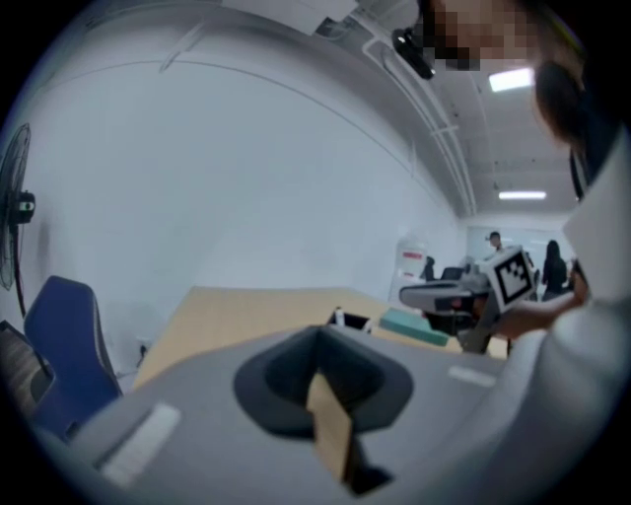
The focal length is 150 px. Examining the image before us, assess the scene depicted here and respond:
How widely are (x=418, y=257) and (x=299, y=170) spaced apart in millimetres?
1308

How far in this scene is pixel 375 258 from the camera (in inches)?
49.90

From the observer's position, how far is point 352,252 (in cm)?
111.0

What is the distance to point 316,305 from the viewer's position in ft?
2.163

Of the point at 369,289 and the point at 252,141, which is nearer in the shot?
the point at 252,141

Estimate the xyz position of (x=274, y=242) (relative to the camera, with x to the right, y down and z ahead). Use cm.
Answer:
(-22.8, -5.7, 79.7)

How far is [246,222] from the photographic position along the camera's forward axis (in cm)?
71.2

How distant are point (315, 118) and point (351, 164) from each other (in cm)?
42.5

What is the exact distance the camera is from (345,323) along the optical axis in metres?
0.326

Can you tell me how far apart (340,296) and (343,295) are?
0.091ft

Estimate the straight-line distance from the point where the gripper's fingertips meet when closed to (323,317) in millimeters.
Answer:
476

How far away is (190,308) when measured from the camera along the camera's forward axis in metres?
0.407

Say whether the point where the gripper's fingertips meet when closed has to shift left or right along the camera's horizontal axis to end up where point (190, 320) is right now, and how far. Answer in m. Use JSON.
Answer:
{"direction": "left", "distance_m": 0.382}

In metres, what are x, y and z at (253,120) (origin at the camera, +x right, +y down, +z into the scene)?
(-0.354, -0.751, 0.645)

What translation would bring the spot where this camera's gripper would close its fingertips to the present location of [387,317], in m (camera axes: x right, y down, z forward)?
(0.264, 0.192, 0.395)

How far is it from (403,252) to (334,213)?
89.3 cm

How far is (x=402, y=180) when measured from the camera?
4.738 feet

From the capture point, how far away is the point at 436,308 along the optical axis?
0.156 metres

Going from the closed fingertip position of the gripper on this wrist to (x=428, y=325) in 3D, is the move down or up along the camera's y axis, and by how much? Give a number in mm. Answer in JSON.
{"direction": "down", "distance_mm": 213}

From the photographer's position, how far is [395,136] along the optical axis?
1.394 metres

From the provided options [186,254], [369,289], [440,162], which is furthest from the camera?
[440,162]

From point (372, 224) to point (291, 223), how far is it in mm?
721

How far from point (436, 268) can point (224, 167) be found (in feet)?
10.798

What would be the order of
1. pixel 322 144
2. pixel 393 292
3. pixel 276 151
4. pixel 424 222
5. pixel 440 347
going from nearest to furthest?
pixel 440 347
pixel 276 151
pixel 322 144
pixel 393 292
pixel 424 222

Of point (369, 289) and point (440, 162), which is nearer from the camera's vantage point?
point (369, 289)

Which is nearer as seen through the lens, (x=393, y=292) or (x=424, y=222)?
(x=393, y=292)

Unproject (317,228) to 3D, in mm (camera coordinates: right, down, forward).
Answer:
(12, -153, 932)
